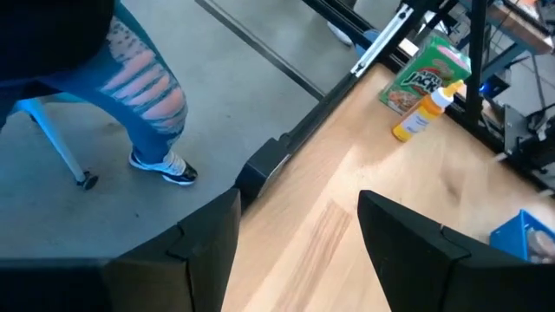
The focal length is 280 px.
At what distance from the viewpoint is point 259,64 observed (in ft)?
5.862

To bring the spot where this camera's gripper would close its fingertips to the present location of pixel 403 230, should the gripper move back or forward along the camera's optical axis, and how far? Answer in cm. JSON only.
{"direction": "back", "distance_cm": 3.4}

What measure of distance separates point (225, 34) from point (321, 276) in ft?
6.002

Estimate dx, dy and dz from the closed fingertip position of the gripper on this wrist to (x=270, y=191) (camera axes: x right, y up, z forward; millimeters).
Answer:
(-16, -22, 207)

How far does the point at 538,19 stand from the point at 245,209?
79.89 inches

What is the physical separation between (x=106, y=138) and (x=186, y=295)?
131.2cm

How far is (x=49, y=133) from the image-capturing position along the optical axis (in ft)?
3.038

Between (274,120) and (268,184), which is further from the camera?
(274,120)

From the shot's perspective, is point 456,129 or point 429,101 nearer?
point 429,101

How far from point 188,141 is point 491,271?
1.327m

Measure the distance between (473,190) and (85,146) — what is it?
50.27 inches

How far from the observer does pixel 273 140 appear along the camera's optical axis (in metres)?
0.280

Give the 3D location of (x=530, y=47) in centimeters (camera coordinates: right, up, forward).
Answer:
(129.3, 54.7, 142.5)

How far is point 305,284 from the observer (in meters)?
0.272

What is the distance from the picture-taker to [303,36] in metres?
2.156

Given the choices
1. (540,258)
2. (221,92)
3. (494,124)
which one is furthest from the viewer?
(221,92)

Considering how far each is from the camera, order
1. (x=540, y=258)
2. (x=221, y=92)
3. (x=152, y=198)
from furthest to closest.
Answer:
(x=221, y=92) > (x=152, y=198) > (x=540, y=258)

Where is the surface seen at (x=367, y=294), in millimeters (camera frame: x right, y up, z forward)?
(95, -145, 291)

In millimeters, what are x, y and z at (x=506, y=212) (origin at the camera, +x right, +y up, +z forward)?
(382, -96, 463)

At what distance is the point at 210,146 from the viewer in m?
1.328

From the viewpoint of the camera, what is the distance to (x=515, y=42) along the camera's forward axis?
148.2cm

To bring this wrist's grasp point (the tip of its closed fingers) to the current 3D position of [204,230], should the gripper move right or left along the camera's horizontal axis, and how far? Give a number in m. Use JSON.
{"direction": "left", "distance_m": 0.029}

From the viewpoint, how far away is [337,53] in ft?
7.271

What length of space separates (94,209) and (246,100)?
2.936 ft

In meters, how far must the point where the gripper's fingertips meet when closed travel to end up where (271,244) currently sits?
0.187

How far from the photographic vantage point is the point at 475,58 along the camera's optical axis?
490mm

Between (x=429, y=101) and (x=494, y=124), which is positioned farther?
(x=494, y=124)
